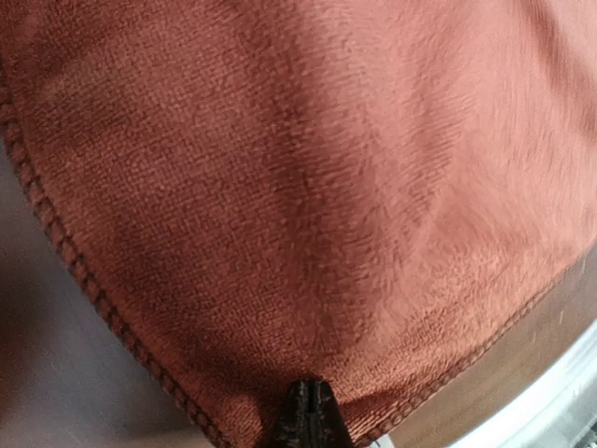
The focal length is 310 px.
Range to the spot at <409, 355>? Reply in plain English. Answer: Close to 9.8cm.
Not the pixel distance, the real one: how far is the spot at <326, 259> from the spot at <409, 355>? Reply in plain English. Answer: About 4.9cm.
The spot at <483, 357> farther than the spot at <326, 259> by? Reply in plain English. Answer: Depth difference is 4.1cm.
